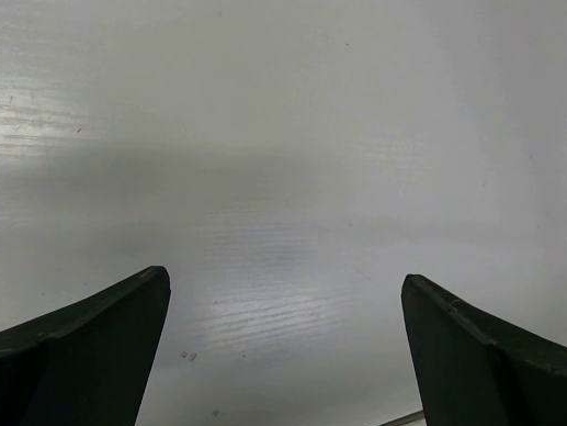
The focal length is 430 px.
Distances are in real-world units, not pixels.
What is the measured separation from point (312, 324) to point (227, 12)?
182mm

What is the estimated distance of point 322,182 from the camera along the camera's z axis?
259mm

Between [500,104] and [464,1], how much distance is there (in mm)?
80

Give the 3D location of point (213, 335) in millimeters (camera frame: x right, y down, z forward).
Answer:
(-39, 68, 237)

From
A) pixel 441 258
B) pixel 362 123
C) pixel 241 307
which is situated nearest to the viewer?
pixel 241 307

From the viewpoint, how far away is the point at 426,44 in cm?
28.5

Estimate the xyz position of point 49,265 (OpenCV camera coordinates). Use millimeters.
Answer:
(-106, 24, 198)

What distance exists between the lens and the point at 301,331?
0.263 meters

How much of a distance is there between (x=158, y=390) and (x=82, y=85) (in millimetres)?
155

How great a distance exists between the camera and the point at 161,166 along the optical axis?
0.216m

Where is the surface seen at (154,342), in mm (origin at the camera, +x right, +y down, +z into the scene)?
(-41, 41, 137)

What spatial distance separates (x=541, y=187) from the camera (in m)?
0.360

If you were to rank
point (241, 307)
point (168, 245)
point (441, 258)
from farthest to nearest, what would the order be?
point (441, 258) > point (241, 307) > point (168, 245)

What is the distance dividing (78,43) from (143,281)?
0.125m

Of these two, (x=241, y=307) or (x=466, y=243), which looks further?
(x=466, y=243)

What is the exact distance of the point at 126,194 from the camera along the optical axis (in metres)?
0.210

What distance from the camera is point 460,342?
0.094 m

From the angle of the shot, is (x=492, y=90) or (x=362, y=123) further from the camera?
(x=492, y=90)

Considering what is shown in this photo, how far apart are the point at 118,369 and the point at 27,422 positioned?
36 millimetres

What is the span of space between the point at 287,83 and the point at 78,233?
13.3 centimetres

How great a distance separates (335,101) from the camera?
25.8 centimetres

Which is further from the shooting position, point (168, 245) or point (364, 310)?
point (364, 310)

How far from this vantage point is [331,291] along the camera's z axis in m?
0.270
